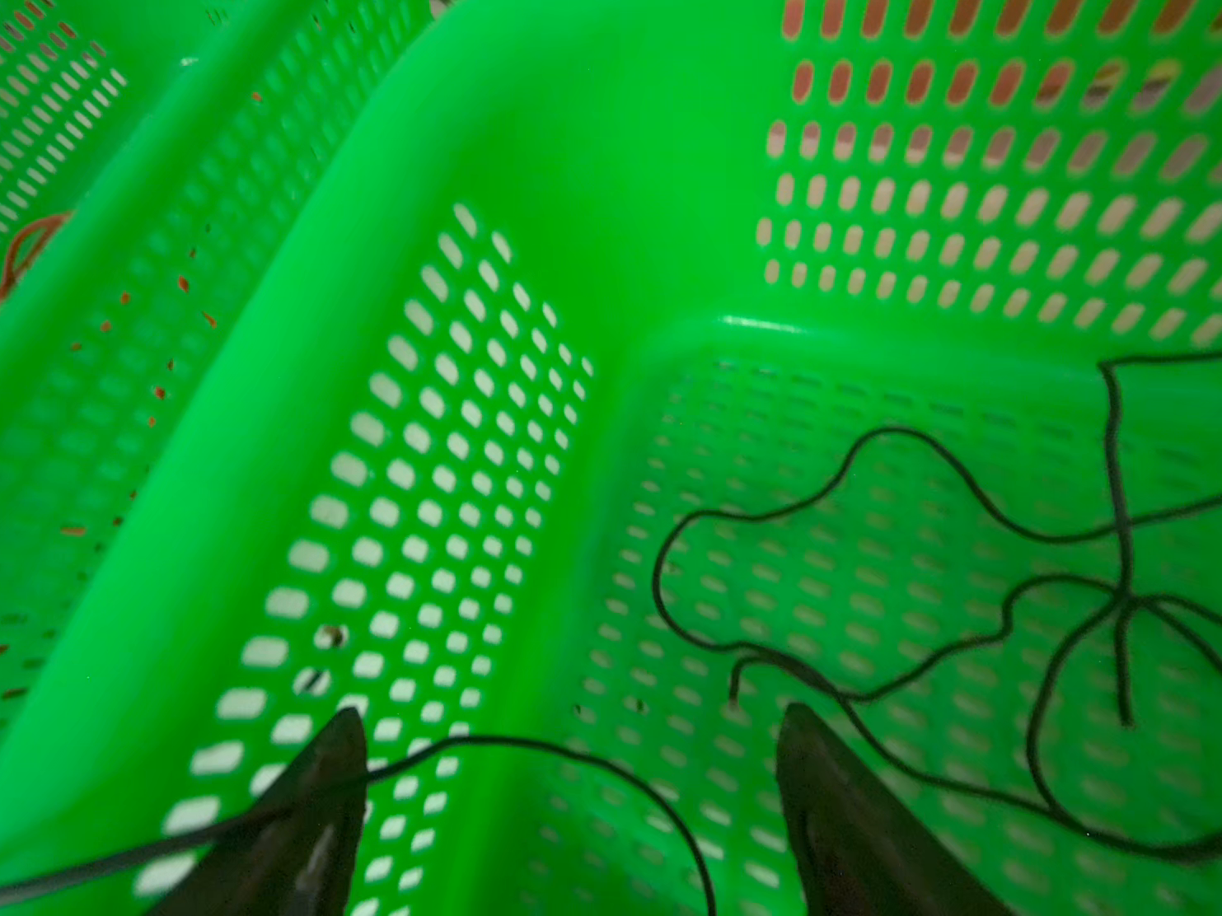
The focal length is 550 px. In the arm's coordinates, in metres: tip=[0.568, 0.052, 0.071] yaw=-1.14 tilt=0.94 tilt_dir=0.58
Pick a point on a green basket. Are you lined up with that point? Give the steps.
Green basket: at (712, 238)
Where the gripper would land, going straight down: (613, 728)
Gap right in the image ~ 0.036 m
Gap up in the image ~ 0.113 m
Image right, in the arm's axes = (cos(yaw), sin(yaw)) = (cos(-1.14), sin(-1.14)) = (0.418, -0.909)
Image up, in the arm's axes = (-sin(yaw), cos(yaw)) = (0.909, 0.418)
Move = gap right * image right + gap up * image up = 0.036 * (0.418, -0.909) + 0.113 * (0.909, 0.418) = (0.118, 0.015) m
Goal = tip + move = (0.568, 0.052) + (0.118, 0.015) = (0.686, 0.067) m
Length of the move = sqrt(0.118**2 + 0.015**2) = 0.119 m
Lined up (within 0.02 m)? 0.119 >= 0.02, so no
